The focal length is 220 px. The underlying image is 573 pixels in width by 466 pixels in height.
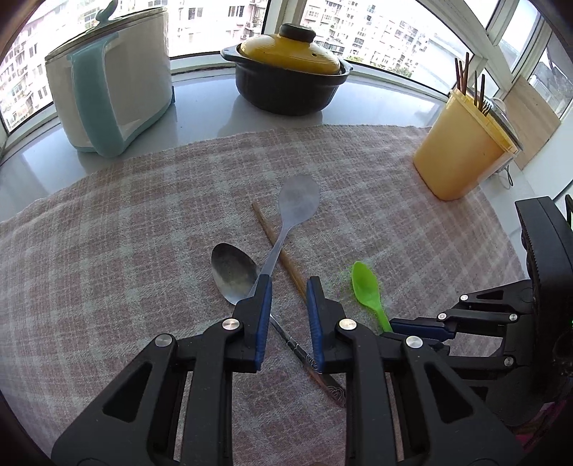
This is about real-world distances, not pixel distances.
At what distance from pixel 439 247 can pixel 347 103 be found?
0.289 m

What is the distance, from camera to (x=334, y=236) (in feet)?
0.646

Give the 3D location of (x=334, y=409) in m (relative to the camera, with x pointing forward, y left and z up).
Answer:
(0.122, -0.036, -0.139)

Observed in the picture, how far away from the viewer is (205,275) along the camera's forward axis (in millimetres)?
155

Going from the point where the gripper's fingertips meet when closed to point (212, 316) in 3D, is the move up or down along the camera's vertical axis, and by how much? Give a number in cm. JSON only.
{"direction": "down", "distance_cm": 2.9}

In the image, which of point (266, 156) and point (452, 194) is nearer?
point (266, 156)

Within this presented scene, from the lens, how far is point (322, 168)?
0.237 metres

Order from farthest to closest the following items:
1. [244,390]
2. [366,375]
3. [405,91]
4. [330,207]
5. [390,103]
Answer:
[405,91], [390,103], [330,207], [244,390], [366,375]

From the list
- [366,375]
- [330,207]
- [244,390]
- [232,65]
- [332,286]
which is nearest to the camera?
[366,375]

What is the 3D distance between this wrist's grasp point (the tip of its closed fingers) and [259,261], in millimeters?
45

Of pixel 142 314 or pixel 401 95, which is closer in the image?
pixel 142 314

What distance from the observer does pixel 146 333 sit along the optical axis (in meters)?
0.122

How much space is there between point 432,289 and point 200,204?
0.248 meters

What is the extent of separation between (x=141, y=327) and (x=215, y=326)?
98 mm

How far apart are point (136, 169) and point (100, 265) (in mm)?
106

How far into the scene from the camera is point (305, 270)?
0.175 metres

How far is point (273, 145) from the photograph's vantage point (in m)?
0.239

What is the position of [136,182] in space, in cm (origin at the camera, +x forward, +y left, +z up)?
(17.6, 14.7, 4.2)

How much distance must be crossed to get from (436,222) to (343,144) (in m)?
0.162

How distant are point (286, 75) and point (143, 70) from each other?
162 mm

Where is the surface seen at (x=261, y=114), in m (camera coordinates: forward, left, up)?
(0.270, 0.035, 0.150)

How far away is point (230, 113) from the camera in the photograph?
25.9 centimetres

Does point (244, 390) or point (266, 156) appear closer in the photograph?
point (244, 390)

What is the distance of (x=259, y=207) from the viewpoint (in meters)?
0.194

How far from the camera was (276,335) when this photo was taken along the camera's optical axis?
145mm

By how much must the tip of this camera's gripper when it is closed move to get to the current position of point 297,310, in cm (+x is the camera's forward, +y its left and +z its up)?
(2.7, -0.8, -2.9)

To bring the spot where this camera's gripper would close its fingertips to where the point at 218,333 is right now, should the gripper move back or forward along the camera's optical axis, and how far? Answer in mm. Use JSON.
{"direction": "back", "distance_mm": 59}
